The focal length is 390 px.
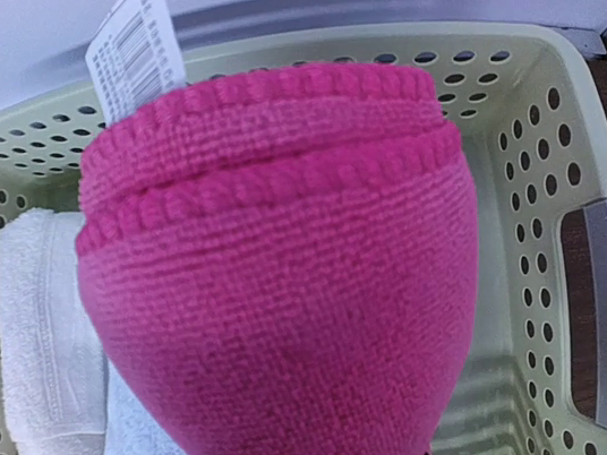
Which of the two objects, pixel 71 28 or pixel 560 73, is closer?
pixel 560 73

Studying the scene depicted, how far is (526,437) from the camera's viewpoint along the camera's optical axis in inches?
5.68

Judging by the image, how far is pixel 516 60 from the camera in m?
0.120

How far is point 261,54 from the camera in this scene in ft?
0.399

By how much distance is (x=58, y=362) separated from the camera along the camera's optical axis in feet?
0.465

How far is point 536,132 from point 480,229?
5.9cm

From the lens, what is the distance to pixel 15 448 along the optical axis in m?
0.136

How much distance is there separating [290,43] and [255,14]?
0.347ft

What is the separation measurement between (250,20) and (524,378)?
24.4 centimetres

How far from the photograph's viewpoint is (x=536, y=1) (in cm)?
18.4

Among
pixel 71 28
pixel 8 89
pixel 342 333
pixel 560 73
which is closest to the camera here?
pixel 342 333

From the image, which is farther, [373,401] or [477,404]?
[477,404]

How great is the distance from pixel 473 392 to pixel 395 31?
16.8cm

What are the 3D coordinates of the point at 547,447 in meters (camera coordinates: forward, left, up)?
(0.122, -0.104, -0.095)

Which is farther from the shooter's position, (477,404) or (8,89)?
(8,89)

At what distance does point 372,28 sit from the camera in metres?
0.117

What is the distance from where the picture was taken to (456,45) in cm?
11.7

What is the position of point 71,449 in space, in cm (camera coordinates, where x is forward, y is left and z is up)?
(13.5, 10.8, -10.2)

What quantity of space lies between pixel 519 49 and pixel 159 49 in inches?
4.79

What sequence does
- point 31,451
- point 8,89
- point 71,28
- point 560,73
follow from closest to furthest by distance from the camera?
point 560,73 < point 31,451 < point 71,28 < point 8,89

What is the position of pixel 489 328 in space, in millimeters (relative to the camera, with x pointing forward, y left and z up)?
(171, -92, -51)

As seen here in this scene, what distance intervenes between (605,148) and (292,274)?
0.118 m

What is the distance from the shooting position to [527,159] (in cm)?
14.4
